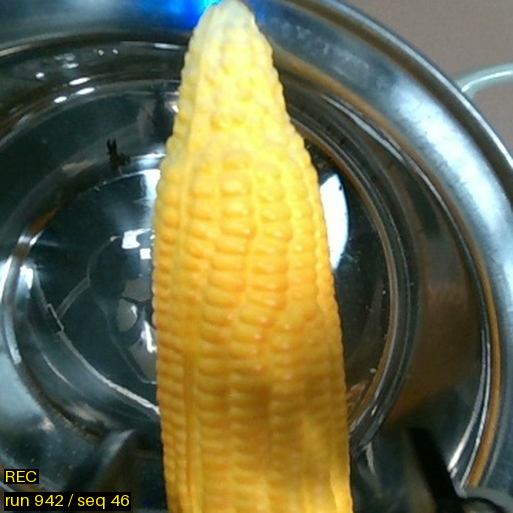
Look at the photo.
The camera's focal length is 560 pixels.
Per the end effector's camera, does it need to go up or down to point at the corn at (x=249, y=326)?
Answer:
up
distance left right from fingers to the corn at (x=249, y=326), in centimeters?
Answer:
0.4 cm left
